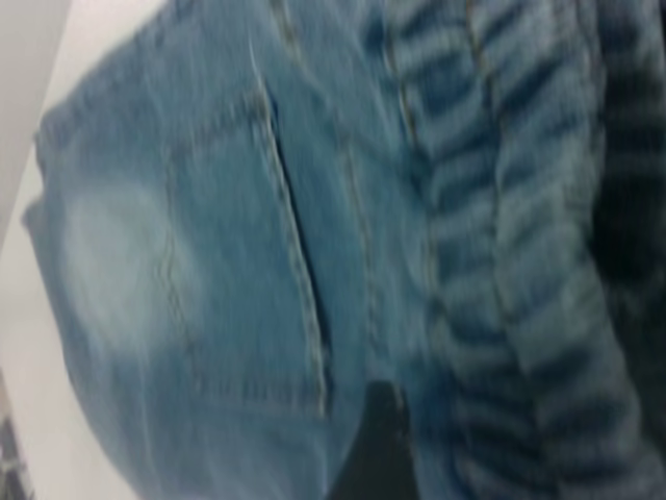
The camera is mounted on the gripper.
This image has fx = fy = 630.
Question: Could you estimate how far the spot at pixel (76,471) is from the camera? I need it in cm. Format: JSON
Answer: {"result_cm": 65.8}

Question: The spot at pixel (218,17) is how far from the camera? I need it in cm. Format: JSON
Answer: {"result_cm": 26.3}

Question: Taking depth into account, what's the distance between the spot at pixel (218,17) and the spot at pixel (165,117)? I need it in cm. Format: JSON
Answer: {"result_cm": 7.0}

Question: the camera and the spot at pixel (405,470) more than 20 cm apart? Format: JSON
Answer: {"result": false}

